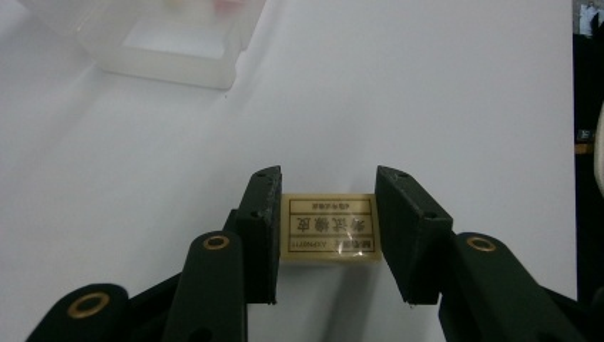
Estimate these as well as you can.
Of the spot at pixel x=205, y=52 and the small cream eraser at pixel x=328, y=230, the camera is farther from the spot at pixel x=205, y=52.
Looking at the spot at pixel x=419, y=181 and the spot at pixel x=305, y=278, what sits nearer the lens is the spot at pixel x=305, y=278.
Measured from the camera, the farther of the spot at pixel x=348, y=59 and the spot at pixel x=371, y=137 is the spot at pixel x=348, y=59.
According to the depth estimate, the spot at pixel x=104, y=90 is 15 cm from the camera.
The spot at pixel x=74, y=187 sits 13 cm from the camera.
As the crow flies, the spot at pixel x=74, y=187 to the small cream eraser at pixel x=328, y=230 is 11 cm.
